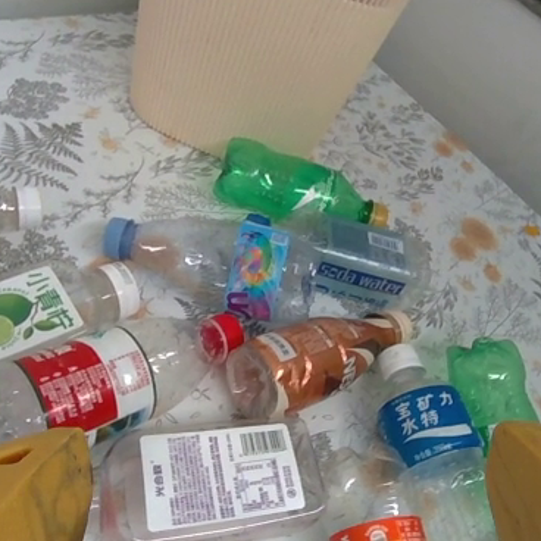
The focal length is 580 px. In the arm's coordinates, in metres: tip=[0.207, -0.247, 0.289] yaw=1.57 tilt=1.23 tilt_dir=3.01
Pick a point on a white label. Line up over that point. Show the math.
White label: at (218, 481)
Where the gripper would land: below the image
Gap right in the image ≈ 0.043 m
Gap up in the image ≈ 0.088 m
Image right, in the arm's axes = (cos(yaw), sin(yaw)) = (cos(1.57), sin(1.57)) = (0.001, 1.000)
Image up, in the arm's axes = (-sin(yaw), cos(yaw)) = (-1.000, 0.001)
Move = gap right × image right + gap up × image up = 0.043 × (0.001, 1.000) + 0.088 × (-1.000, 0.001) = (-0.088, 0.043) m
Target = tip + move = (0.207, -0.247) + (-0.088, 0.043) = (0.119, -0.204) m
Length of the move = √((-0.088)² + 0.043²) = 0.098 m
Lined up before moving (within 0.02 m)? 0.098 ≥ 0.02, so no
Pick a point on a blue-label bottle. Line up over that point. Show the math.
Blue-label bottle: at (424, 428)
Where the gripper would land: below the image
Gap right in the image ≈ 0.178 m
Gap up in the image ≈ 0.134 m
Image right, in the arm's axes = (cos(yaw), sin(yaw)) = (cos(1.57), sin(1.57)) = (0.001, 1.000)
Image up, in the arm's axes = (-sin(yaw), cos(yaw)) = (-1.000, 0.001)
Move = gap right × image right + gap up × image up = 0.178 × (0.001, 1.000) + 0.134 × (-1.000, 0.001) = (-0.134, 0.178) m
Target = tip + move = (0.207, -0.247) + (-0.134, 0.178) = (0.073, -0.069) m
Length of the move = √((-0.134)² + 0.178²) = 0.223 m
Lined up before moving (within 0.02 m)? 0.223 ≥ 0.02, so no
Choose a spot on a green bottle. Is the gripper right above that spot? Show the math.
Green bottle: at (284, 184)
Where the gripper would land: below the image
Gap right in the image ≈ 0.081 m
Gap up in the image ≈ 0.344 m
Image right, in the arm's axes = (cos(yaw), sin(yaw)) = (cos(1.57), sin(1.57)) = (0.001, 1.000)
Image up, in the arm's axes = (-sin(yaw), cos(yaw)) = (-1.000, 0.001)
Move = gap right × image right + gap up × image up = 0.081 × (0.001, 1.000) + 0.344 × (-1.000, 0.001) = (-0.344, 0.081) m
Target = tip + move = (0.207, -0.247) + (-0.344, 0.081) = (-0.137, -0.166) m
Length of the move = √((-0.344)² + 0.081²) = 0.353 m
Lined up (within 0.02 m)? 0.353 ≥ 0.02, so no
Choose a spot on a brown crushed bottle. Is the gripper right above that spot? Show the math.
Brown crushed bottle: at (313, 359)
Where the gripper would land: below the image
Gap right in the image ≈ 0.097 m
Gap up in the image ≈ 0.167 m
Image right, in the arm's axes = (cos(yaw), sin(yaw)) = (cos(1.57), sin(1.57)) = (0.001, 1.000)
Image up, in the arm's axes = (-sin(yaw), cos(yaw)) = (-1.000, 0.001)
Move = gap right × image right + gap up × image up = 0.097 × (0.001, 1.000) + 0.167 × (-1.000, 0.001) = (-0.167, 0.097) m
Target = tip + move = (0.207, -0.247) + (-0.167, 0.097) = (0.040, -0.150) m
Length of the move = √((-0.167)² + 0.097²) = 0.193 m
Lined up (within 0.02 m)? 0.193 ≥ 0.02, so no
